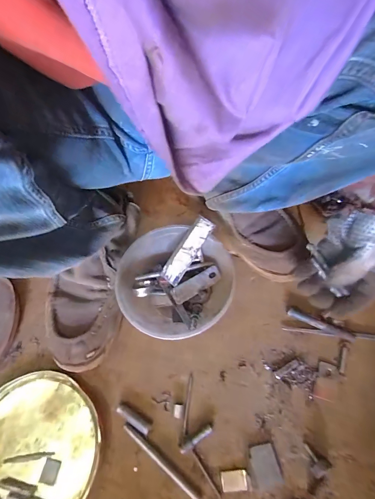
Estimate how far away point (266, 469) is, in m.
0.35
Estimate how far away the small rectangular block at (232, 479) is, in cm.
35.3
